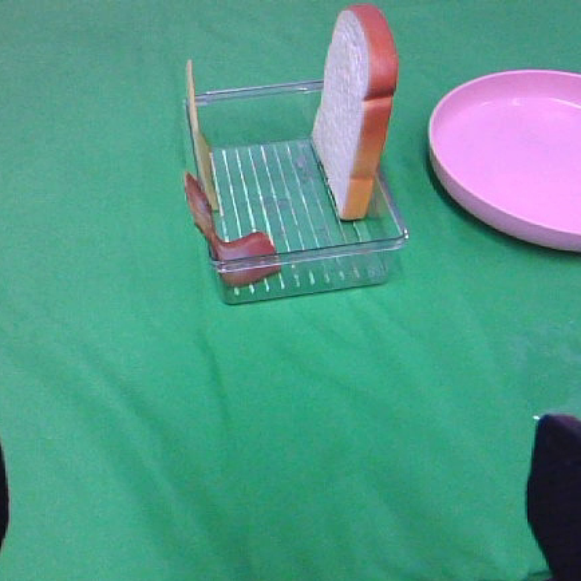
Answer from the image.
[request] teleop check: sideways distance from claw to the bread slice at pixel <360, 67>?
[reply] right 6.7 cm
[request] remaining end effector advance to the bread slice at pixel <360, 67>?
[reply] 36.3 cm
